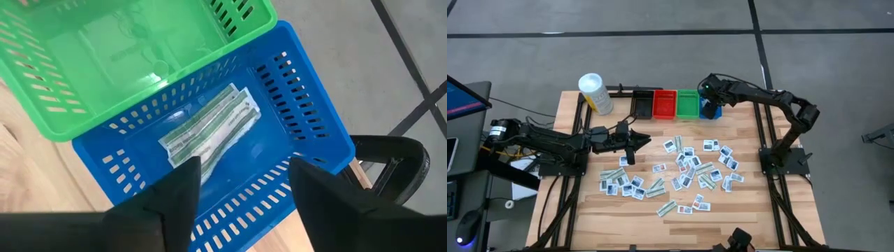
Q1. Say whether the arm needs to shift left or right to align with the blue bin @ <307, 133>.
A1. Right

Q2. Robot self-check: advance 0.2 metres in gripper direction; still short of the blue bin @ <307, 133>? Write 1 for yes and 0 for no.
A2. 0

